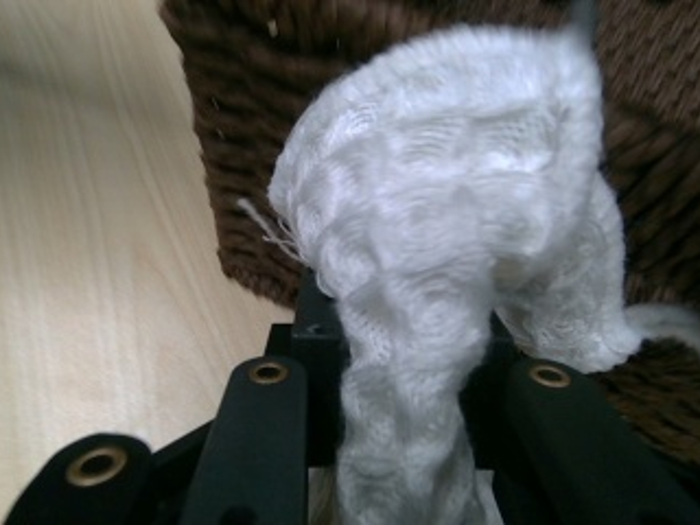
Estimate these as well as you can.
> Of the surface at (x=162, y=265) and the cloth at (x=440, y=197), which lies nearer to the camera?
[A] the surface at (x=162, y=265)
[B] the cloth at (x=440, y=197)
[B]
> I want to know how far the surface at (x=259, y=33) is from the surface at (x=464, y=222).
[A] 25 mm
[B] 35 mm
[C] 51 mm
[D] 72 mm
[C]
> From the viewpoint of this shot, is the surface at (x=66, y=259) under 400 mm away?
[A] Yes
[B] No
[A]
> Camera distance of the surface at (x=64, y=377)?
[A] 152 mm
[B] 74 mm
[A]
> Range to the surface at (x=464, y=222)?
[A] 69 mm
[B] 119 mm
[A]
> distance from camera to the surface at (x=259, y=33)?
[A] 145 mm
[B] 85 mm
[B]
